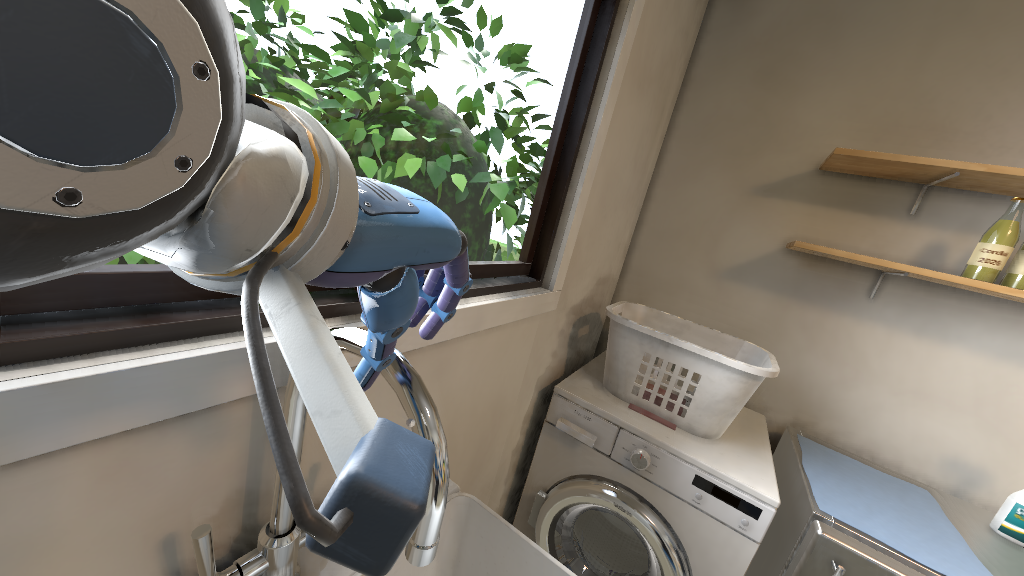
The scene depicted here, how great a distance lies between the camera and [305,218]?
0.353 ft

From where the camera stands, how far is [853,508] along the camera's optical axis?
0.887 m

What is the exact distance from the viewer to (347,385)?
0.089 metres

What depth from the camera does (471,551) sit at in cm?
62.4

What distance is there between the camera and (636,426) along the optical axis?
1009 millimetres

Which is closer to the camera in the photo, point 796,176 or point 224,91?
point 224,91

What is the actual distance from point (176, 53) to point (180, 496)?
1.661ft

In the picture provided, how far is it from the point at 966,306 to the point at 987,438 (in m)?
0.388

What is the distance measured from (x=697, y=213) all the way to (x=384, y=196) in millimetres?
1490

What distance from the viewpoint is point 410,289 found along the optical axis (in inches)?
7.01

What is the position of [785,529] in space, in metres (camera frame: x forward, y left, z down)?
(0.950, -0.712, 0.629)

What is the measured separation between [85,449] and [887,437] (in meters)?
1.823

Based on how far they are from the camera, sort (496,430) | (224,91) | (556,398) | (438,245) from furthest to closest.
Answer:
(556,398) > (496,430) > (438,245) > (224,91)

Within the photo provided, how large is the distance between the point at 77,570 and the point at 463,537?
46.8 cm

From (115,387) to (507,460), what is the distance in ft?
3.430

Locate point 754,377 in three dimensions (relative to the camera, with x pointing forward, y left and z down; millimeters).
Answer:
(939, -624, 230)

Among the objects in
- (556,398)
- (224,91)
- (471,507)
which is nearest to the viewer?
(224,91)

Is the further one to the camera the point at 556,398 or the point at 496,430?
the point at 556,398

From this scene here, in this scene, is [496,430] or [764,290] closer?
[496,430]

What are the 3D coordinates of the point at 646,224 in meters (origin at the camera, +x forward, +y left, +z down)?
(1.514, -0.559, -0.264)

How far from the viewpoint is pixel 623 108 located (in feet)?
3.332

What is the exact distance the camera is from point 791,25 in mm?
1228

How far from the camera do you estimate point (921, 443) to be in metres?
1.134
